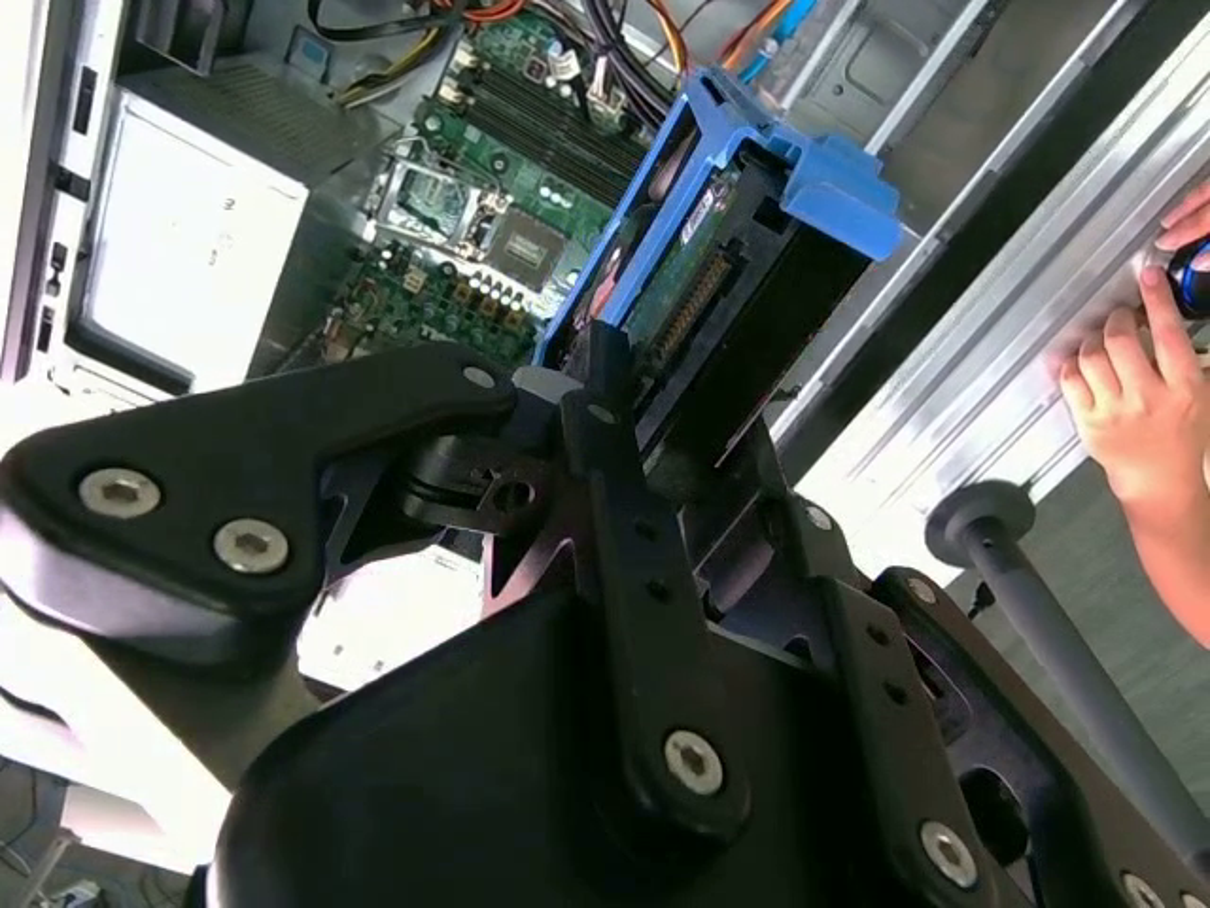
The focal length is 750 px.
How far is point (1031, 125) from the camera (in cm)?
28.1
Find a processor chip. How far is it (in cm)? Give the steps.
Pixel: (526, 246)
Edge pixels: (494, 232), (554, 265)
Size in pixels = sqrt((554 - 494)**2 + (265 - 232)**2) = 68 px
Actual size ~ 4.2 cm
Distance from the camera = focal length * actual size / size in pixels = 750 * 4.2 / 68 = 46.3 cm
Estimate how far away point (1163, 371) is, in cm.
46.6
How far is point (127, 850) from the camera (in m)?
2.23
